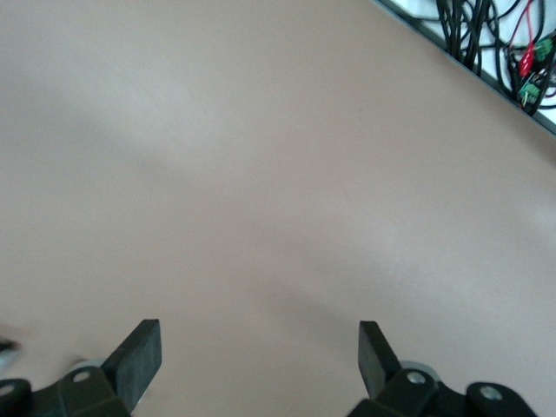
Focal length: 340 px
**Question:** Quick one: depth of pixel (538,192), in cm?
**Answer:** It's about 45.0 cm away.

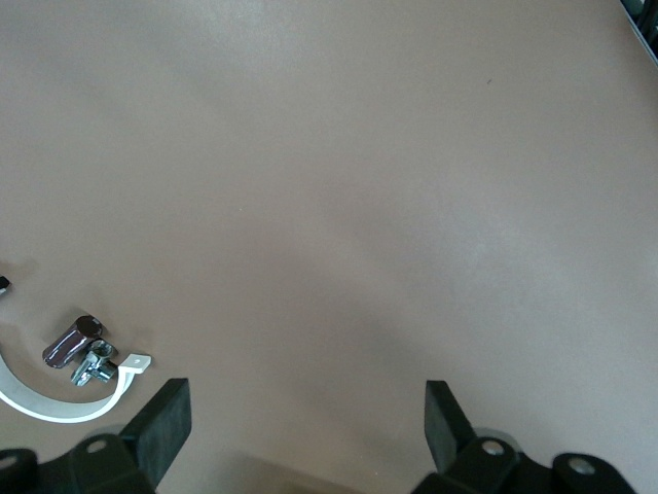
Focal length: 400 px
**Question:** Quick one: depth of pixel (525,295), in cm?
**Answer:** It's about 43.9 cm away.

